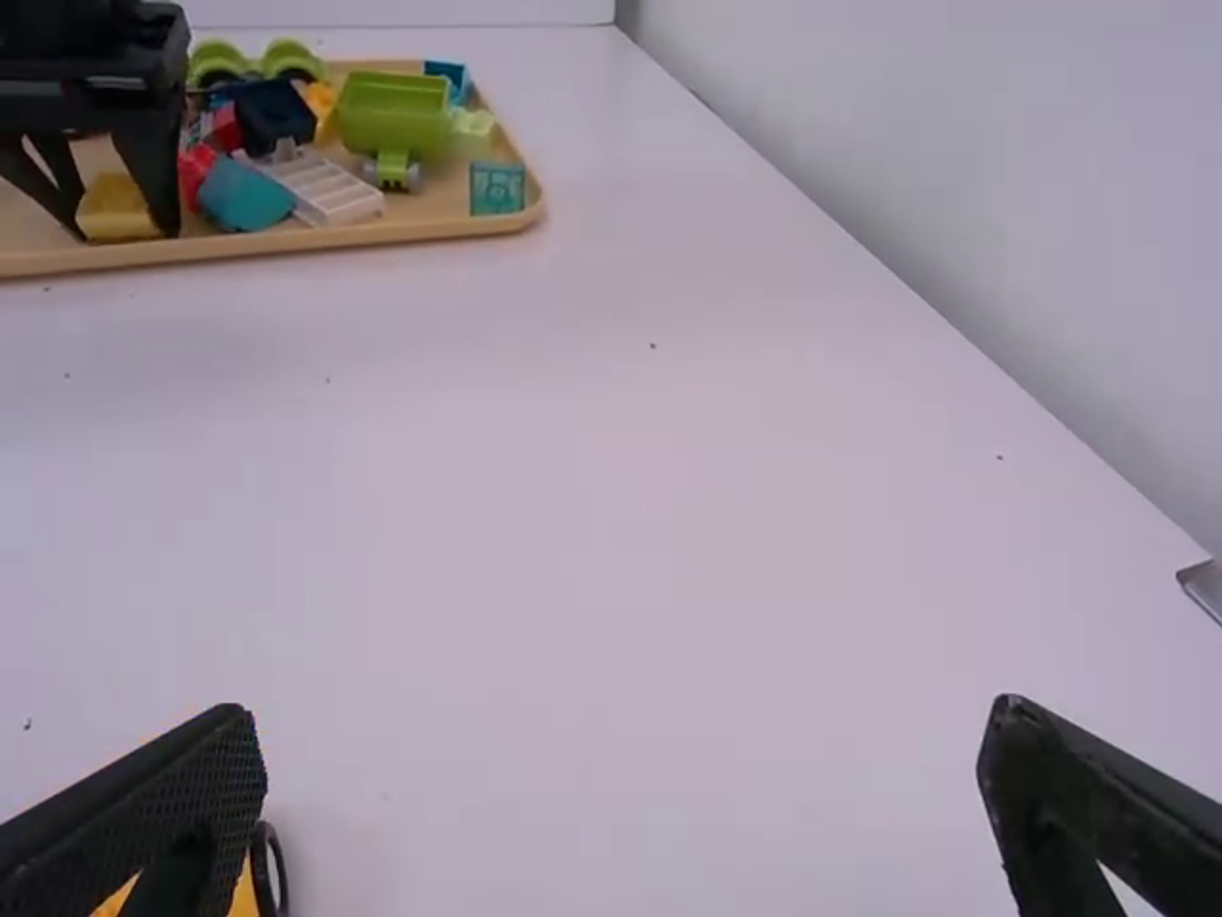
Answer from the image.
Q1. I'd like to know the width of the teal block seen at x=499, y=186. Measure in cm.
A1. 3.3

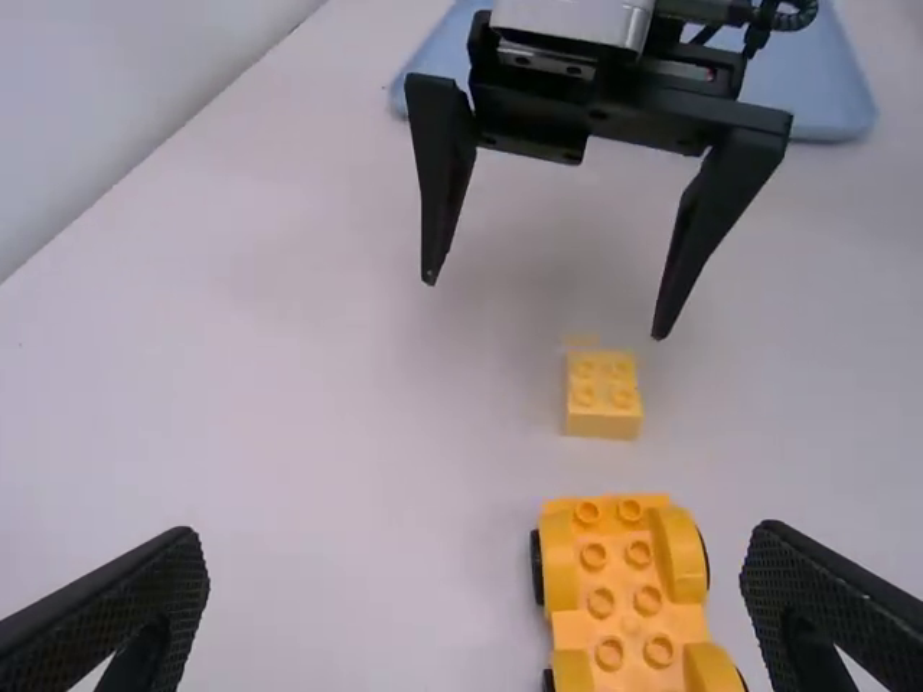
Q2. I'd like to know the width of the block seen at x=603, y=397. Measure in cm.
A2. 3.1

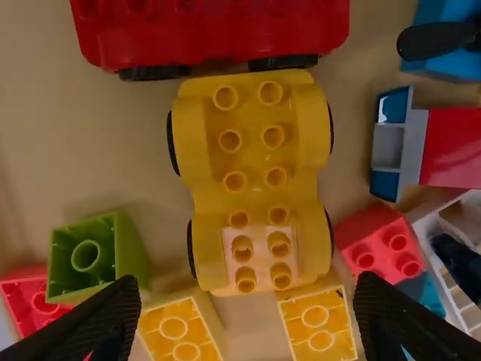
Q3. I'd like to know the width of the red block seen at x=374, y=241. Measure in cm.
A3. 3.3

